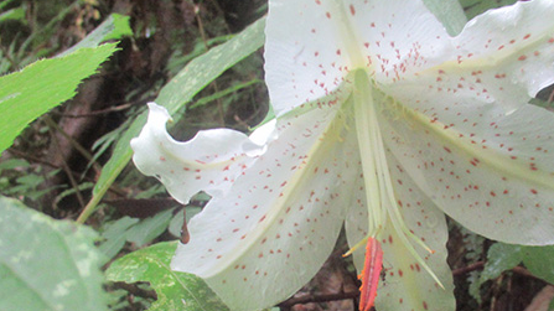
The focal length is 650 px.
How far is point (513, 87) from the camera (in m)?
0.239
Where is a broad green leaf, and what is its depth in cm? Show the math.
Location: (185, 92)
Edge pixels: (93, 192), (263, 17)
Apparent size = √((263 − 93)² + (192 − 17)²) = 244 px
Physical size ≈ 10.9 cm
Depth = focal length × physical size ÷ apparent size = 650 × 10.9 ÷ 244 = 29.0 cm
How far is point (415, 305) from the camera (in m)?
0.297
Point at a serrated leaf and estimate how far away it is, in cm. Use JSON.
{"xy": [11, 108], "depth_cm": 22.6}
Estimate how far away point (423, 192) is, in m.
0.311
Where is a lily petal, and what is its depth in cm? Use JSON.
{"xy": [505, 169], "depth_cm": 27.2}
